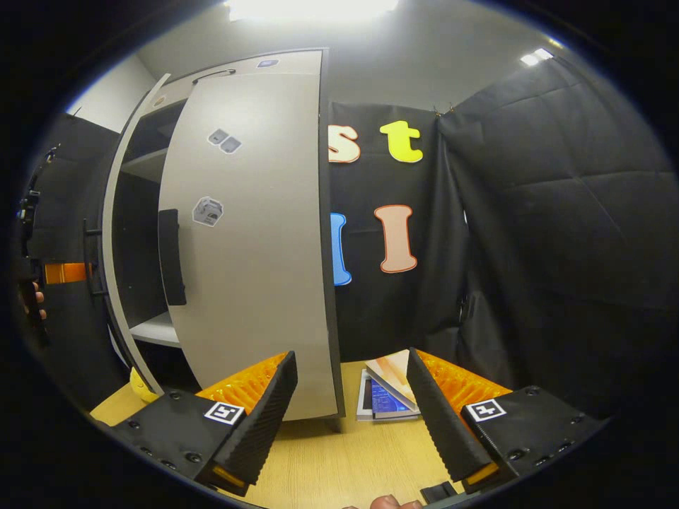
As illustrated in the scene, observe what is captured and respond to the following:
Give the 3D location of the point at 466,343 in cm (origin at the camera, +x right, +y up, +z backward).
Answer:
(55.7, -44.8, -81.0)

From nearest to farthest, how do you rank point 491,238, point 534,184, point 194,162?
1. point 194,162
2. point 534,184
3. point 491,238

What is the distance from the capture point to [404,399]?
431 millimetres

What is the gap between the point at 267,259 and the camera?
30.4cm

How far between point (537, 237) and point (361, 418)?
786 mm

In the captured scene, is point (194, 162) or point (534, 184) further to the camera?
point (534, 184)

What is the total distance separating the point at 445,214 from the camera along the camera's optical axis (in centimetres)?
93.0

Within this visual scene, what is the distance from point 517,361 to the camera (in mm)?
557

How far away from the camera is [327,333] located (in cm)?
33.8

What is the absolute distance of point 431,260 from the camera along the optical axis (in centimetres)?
92.6

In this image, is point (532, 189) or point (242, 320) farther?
point (532, 189)

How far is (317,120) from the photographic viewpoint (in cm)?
30.5

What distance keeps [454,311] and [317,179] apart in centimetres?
89.1

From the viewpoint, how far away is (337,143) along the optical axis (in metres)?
0.856

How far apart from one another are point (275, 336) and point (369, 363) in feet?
1.406

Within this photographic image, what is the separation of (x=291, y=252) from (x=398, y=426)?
1.762 feet

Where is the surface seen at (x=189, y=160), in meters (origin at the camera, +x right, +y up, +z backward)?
(-0.226, 0.161, -0.255)
